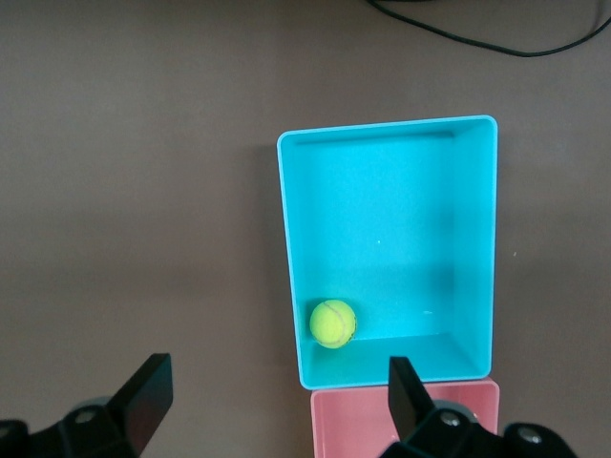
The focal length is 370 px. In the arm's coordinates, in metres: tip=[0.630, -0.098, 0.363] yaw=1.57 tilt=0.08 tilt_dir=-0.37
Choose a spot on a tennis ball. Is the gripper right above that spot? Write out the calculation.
Tennis ball: pixel (332, 322)
Spot straight below the gripper: (304, 224)
Offset right in the picture ≈ 0.037 m
Offset up in the picture ≈ -0.124 m
Picture right, in the arm's axes = (cos(yaw), sin(yaw)) = (cos(1.57), sin(1.57)) = (0.001, 1.000)
Picture up, in the arm's axes = (-sin(yaw), cos(yaw)) = (-1.000, 0.001)
Move = offset right · picture right + offset up · picture up = 0.037 · (0.001, 1.000) + (-0.124) · (-1.000, 0.001) = (0.124, 0.037) m
New position = tip + move = (0.630, -0.098) + (0.124, 0.037) = (0.754, -0.061) m
Distance to move = √(0.124² + 0.037²) = 0.129 m
Lined up (within 0.02 m)? 0.129 ≥ 0.02, so no
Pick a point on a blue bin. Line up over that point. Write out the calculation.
Blue bin: pixel (382, 230)
Spot straight below the gripper: (304, 224)
Offset right in the picture ≈ 0.110 m
Offset up in the picture ≈ -0.010 m
Picture right, in the arm's axes = (cos(yaw), sin(yaw)) = (cos(1.57), sin(1.57)) = (0.001, 1.000)
Picture up, in the arm's axes = (-sin(yaw), cos(yaw)) = (-1.000, 0.001)
Move = offset right · picture right + offset up · picture up = 0.110 · (0.001, 1.000) + (-0.010) · (-1.000, 0.001) = (0.010, 0.110) m
New position = tip + move = (0.630, -0.098) + (0.010, 0.110) = (0.640, 0.012) m
Distance to move = √(0.010² + 0.110²) = 0.110 m
Lined up before the move (within 0.02 m)? 0.110 ≥ 0.02, so no
